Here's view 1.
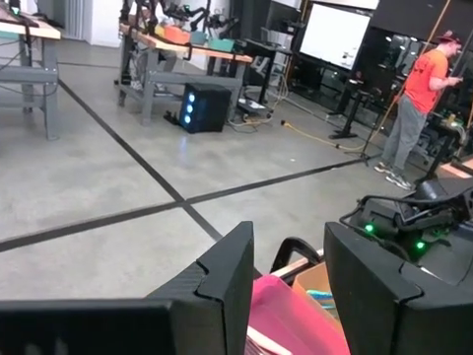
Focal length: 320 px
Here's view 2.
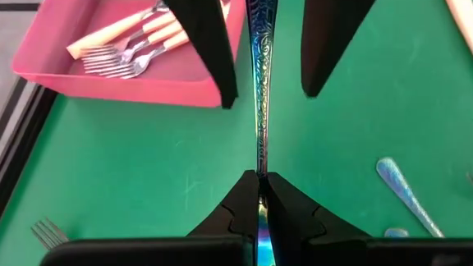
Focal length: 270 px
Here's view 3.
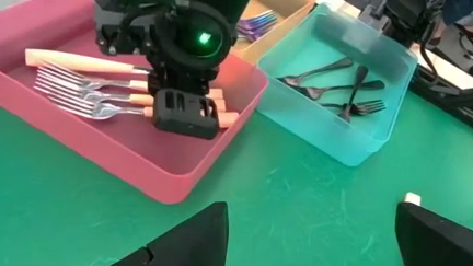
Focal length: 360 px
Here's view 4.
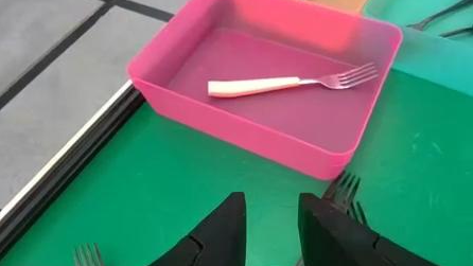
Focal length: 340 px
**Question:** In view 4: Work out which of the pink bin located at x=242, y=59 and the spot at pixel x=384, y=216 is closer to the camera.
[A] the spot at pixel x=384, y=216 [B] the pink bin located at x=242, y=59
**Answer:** A

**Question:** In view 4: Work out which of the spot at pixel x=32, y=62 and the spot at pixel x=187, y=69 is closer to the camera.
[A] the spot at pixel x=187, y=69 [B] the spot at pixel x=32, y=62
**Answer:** A

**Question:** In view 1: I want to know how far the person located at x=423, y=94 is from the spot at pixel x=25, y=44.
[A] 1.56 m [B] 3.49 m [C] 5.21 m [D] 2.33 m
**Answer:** B

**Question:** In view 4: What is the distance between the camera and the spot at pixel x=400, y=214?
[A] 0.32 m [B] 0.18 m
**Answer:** A

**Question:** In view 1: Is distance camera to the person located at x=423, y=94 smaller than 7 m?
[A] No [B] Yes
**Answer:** B

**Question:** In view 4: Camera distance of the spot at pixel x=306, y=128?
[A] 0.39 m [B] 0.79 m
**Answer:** A

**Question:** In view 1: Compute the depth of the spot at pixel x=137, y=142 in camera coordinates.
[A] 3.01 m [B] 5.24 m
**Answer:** A

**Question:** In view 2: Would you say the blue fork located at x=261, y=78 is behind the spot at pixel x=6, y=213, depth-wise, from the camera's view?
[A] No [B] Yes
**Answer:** A

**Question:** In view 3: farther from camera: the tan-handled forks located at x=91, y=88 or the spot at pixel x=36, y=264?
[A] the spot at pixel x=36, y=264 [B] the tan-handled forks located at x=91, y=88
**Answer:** B

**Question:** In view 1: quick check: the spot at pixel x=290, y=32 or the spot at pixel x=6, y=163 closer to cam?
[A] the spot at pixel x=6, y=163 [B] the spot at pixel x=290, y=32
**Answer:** A

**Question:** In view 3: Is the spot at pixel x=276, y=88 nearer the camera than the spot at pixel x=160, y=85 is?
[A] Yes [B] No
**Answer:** B

